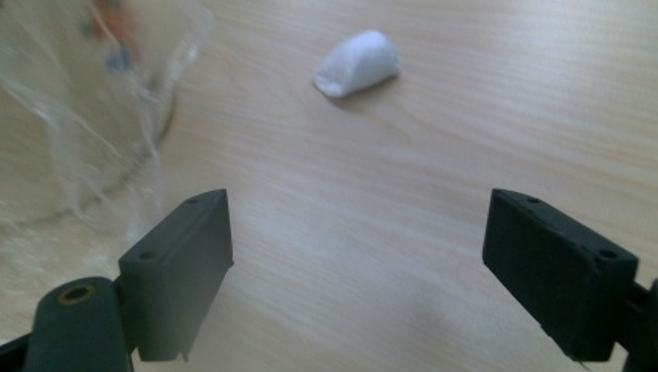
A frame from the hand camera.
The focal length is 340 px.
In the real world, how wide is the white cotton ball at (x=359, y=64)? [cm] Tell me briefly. I'd put it at 2.7cm.
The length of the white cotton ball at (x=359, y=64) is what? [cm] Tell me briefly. It's about 4.8cm long.
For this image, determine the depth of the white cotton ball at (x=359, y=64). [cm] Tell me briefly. Looks like 17.8cm.
